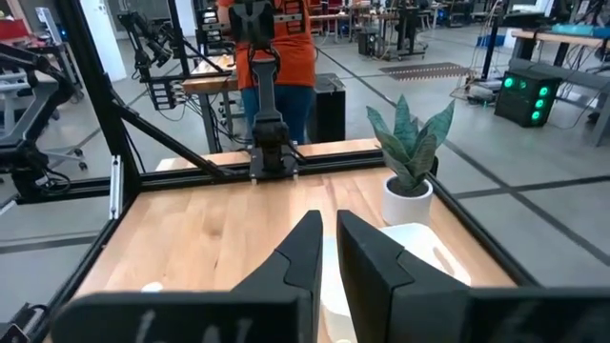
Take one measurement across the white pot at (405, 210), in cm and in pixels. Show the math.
True size ≈ 8.6 cm
Edges: (384, 199), (430, 203)
Size in the image = √((430 - 384)² + (203 - 199)²) = 46 px
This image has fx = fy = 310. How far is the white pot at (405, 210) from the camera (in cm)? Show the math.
Depth = focal length × true size / size in the image = 310 × 8.6 / 46 = 58.0 cm
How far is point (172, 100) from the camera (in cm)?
197.7
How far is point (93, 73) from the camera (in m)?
0.637
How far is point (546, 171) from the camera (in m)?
2.361
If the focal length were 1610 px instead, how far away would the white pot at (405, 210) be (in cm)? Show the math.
Depth = focal length × true size / size in the image = 1610 × 8.6 / 46 = 301.0 cm
